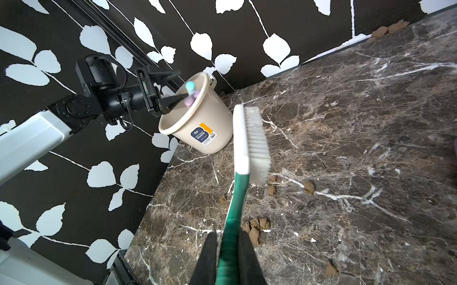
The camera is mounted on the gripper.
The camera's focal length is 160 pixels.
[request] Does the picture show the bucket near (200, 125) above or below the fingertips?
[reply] Above.
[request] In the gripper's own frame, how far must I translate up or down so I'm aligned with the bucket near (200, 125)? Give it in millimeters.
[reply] Down 62 millimetres.
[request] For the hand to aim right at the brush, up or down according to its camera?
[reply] Up.
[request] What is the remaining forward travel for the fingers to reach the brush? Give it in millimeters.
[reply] Roughly 48 millimetres.
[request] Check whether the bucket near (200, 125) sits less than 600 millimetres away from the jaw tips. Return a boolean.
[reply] True
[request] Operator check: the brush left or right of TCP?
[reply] Right.
